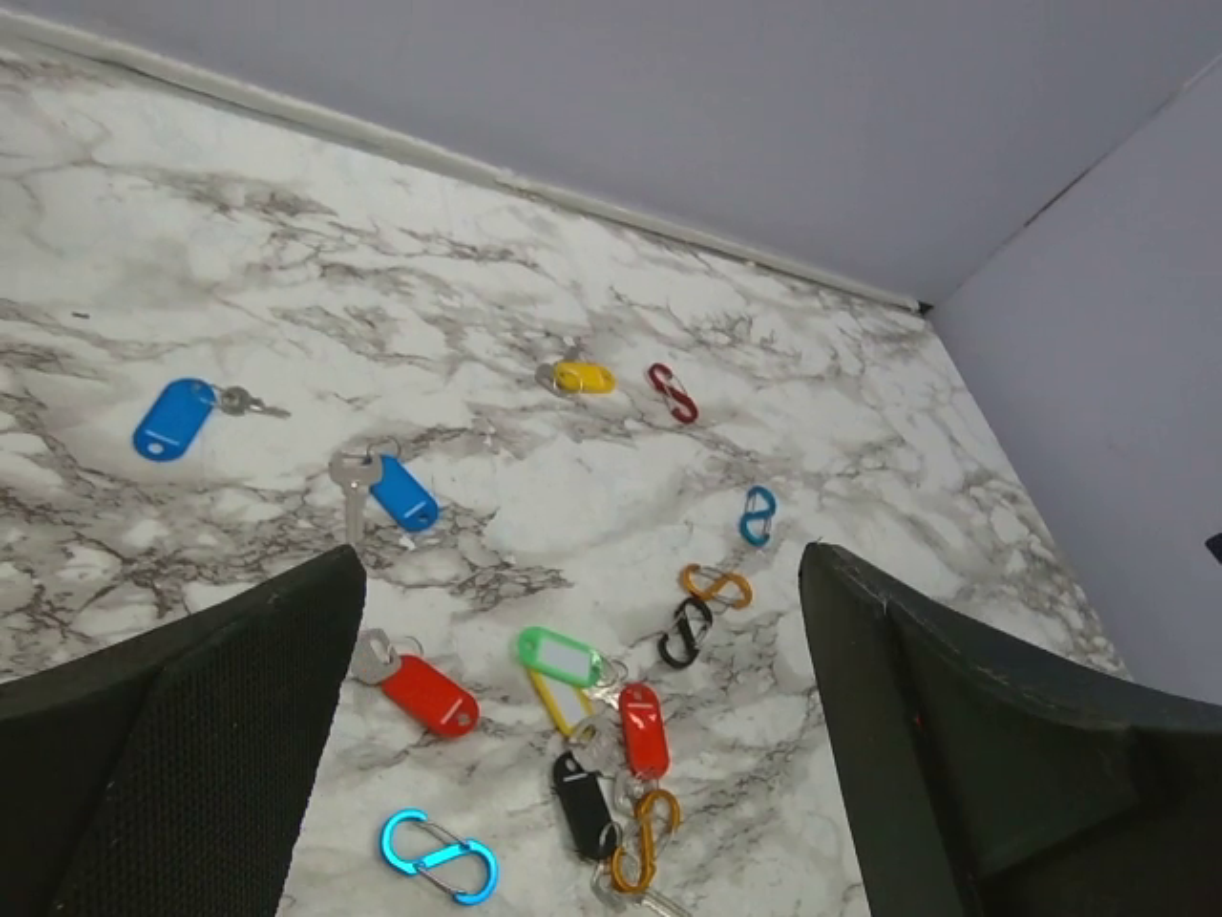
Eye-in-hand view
Question: Would it be wrong to deny that the blue-tagged key seen at (172, 425) is to the right of the orange clip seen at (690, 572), from the camera's perspective?
Answer: no

Question: Does a rightward nudge carry the blue-tagged key seen at (172, 425) away from the centre or toward the centre of the image?
Answer: toward the centre

Question: Suppose a cable pulls the blue-tagged key seen at (172, 425) and the yellow tag seen at (575, 377) toward the lens at the same speed. Does the yellow tag seen at (575, 377) arrive first?
Answer: no

